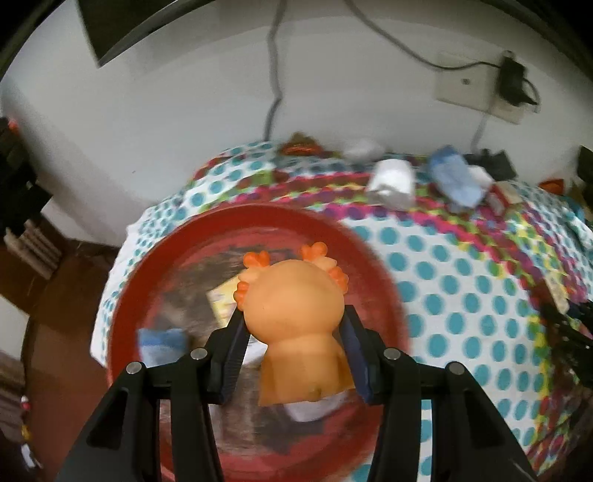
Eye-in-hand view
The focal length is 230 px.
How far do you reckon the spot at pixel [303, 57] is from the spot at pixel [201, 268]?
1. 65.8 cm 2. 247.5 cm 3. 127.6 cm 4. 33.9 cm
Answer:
4.
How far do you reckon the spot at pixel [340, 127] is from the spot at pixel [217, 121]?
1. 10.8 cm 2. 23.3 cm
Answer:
2.
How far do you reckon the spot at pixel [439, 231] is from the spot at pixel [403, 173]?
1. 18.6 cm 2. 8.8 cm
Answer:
2.
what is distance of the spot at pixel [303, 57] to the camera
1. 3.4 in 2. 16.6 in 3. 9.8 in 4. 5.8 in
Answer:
3.
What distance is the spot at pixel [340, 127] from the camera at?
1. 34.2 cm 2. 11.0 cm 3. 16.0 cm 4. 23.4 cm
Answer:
1.
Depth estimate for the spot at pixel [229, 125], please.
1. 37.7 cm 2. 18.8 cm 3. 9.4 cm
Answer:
1.
